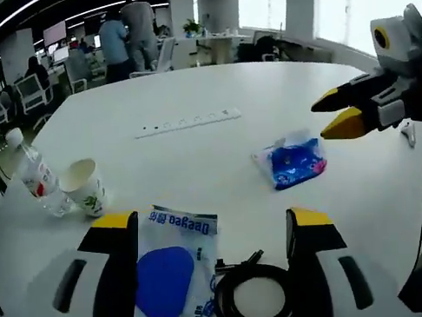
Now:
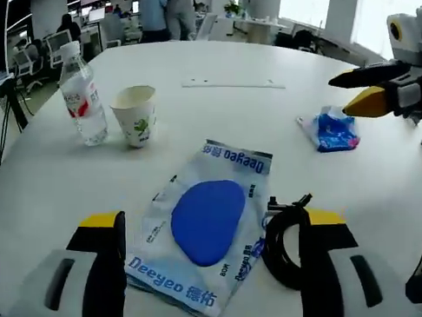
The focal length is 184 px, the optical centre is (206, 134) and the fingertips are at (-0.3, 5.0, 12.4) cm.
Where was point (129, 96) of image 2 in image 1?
[75, 175]
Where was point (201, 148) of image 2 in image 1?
[148, 216]
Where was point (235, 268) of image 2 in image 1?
out of view
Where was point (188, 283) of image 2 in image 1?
out of view
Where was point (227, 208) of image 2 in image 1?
[177, 273]
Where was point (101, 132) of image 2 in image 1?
[64, 203]
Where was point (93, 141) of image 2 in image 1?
[59, 212]
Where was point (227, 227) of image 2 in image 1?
[179, 290]
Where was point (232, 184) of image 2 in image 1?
[179, 250]
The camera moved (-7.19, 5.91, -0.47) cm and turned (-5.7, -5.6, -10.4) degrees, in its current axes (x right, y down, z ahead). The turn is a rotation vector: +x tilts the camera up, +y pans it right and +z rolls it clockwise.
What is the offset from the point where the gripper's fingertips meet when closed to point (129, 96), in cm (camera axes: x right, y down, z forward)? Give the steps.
Match in image 1: (75, 175)
Lens distortion: too large to triangulate
Depth by eye: about 27.6 cm
Right of the camera: about -12.4 cm
Down from the camera: about -6.2 cm
Offset = (right, down, depth) - fingertips = (-12.4, -6.2, 27.6) - (-0.3, 5.0, 12.4) = (-12.1, -11.2, 15.2) cm
Is that point where the fingertips would close? no
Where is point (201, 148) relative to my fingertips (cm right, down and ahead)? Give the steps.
Match in image 1: (148, 216)
Lens distortion: too large to triangulate
Depth by eye: about 27.1 cm
Right of the camera = (x - centre x) * depth / focal length = (201 - 206) * 27.1 / 184 = -0.7 cm
Down from the camera = (y - centre y) * depth / focal length = (148 - 134) * 27.1 / 184 = 2.1 cm
Offset = (right, down, depth) - fingertips = (-0.7, 2.1, 27.1) - (-0.3, 5.0, 12.4) = (-0.4, -2.9, 14.7) cm
Is that point where the fingertips would close? no
